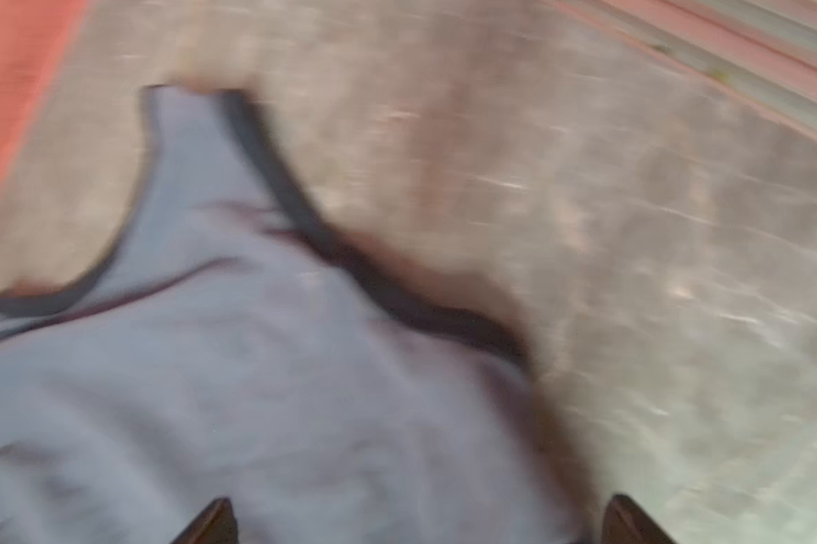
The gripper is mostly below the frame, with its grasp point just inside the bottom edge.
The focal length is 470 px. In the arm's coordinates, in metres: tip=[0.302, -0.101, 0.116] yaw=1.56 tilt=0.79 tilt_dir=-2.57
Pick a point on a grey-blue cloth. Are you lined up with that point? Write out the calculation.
Grey-blue cloth: pixel (232, 367)
Where the gripper would land if lowered vertically: (537, 438)
Offset right in the image ≈ -0.167 m
Offset up in the image ≈ 0.023 m
Image right, in the arm's axes = (cos(yaw), sin(yaw)) = (cos(1.56), sin(1.56)) = (0.011, 1.000)
Image up, in the arm's axes = (-sin(yaw), cos(yaw)) = (-1.000, 0.011)
Move = offset right × image right + offset up × image up = -0.167 × (0.011, 1.000) + 0.023 × (-1.000, 0.011) = (-0.025, -0.167) m
New position = tip + move = (0.302, -0.101) + (-0.025, -0.167) = (0.277, -0.268) m
Length of the move = √((-0.025)² + (-0.167)²) = 0.169 m
Lined up (within 0.02 m)? 0.169 ≥ 0.02, so no
